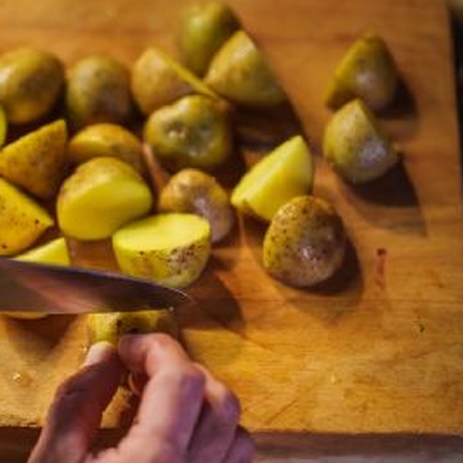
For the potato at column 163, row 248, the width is 2 inches.
